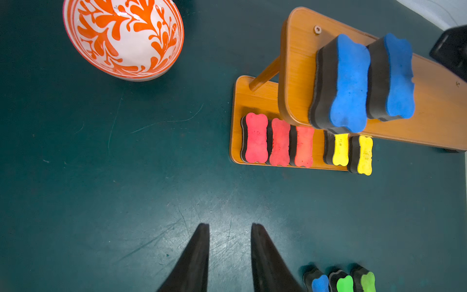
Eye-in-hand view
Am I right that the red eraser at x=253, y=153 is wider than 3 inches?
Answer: No.
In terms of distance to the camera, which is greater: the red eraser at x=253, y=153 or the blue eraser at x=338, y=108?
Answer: The red eraser.
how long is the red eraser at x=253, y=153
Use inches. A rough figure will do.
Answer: About 3 inches.
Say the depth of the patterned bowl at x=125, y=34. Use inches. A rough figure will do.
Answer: About 8 inches.
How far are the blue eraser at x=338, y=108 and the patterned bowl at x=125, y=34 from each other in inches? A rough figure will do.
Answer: About 10 inches.
